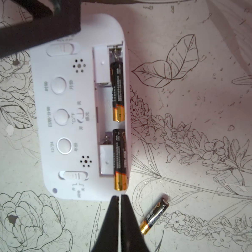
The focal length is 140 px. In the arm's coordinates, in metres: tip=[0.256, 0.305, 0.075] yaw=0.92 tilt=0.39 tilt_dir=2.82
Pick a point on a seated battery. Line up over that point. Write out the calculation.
Seated battery: pixel (119, 161)
Spot straight below the gripper: (122, 188)
Offset right in the image ≈ -0.004 m
Offset up in the image ≈ 0.021 m
Image right, in the arm's axes = (cos(yaw), sin(yaw)) = (cos(0.92), sin(0.92)) = (0.606, 0.796)
Image up, in the arm's axes = (-sin(yaw), cos(yaw)) = (-0.796, 0.606)
Move = offset right · image right + offset up · image up = -0.004 · (0.606, 0.796) + 0.021 · (-0.796, 0.606) = (-0.019, 0.010) m
Target = tip + move = (0.256, 0.305) + (-0.019, 0.010) = (0.237, 0.315) m
Length of the move = √((-0.019)² + 0.010²) = 0.021 m
Lined up before the move (within 0.02 m)? 0.021 ≥ 0.02, so no
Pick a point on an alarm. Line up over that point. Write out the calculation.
Alarm: pixel (73, 104)
Spot straight below the gripper: (122, 188)
Offset right in the image ≈ -0.039 m
Offset up in the image ≈ 0.063 m
Image right, in the arm's axes = (cos(yaw), sin(yaw)) = (cos(0.92), sin(0.92)) = (0.606, 0.796)
Image up, in the arm's axes = (-sin(yaw), cos(yaw)) = (-0.796, 0.606)
Move = offset right · image right + offset up · image up = -0.039 · (0.606, 0.796) + 0.063 · (-0.796, 0.606) = (-0.074, 0.007) m
Target = tip + move = (0.256, 0.305) + (-0.074, 0.007) = (0.182, 0.312) m
Length of the move = √((-0.074)² + 0.007²) = 0.074 m
Lined up before the move (within 0.02 m)? 0.074 ≥ 0.02, so no
